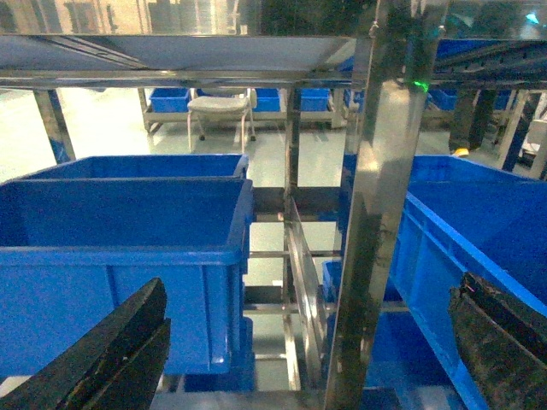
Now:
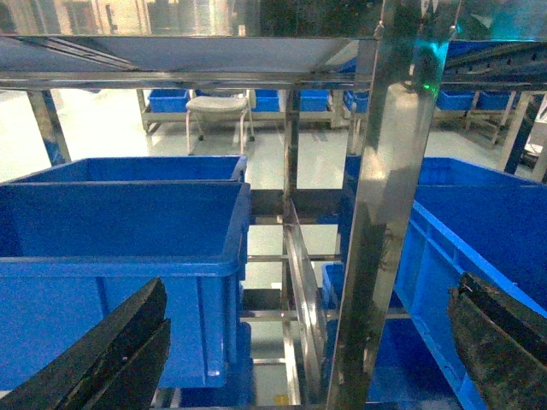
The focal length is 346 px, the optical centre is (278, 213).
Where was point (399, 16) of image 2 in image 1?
[392, 17]
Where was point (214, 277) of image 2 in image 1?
[218, 265]
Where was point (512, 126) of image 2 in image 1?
[510, 125]
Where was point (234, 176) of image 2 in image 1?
[236, 173]
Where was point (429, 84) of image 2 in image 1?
[420, 81]
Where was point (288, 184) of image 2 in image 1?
[289, 183]
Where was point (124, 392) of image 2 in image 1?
on the gripper
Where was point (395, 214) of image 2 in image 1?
[390, 203]
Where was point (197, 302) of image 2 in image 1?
[201, 291]
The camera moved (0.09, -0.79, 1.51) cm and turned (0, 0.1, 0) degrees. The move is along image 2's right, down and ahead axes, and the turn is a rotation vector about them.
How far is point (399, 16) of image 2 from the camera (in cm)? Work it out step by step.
Match in image 1: (392, 17)
Lens distortion: small
Without the rotation = (392, 17) rotated by (0, -0.1, 0) degrees = (391, 17)
Shift in x = 391 - 399 = -8 px, too small to triangulate
Depth ≈ 16.4 cm
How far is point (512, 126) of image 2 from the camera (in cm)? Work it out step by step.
Match in image 1: (510, 125)
Lens distortion: small
Without the rotation = (510, 125) rotated by (0, -0.1, 0) degrees = (509, 125)
Shift in x = 509 - 512 = -3 px, too small to triangulate
Depth ≈ 97.0 cm
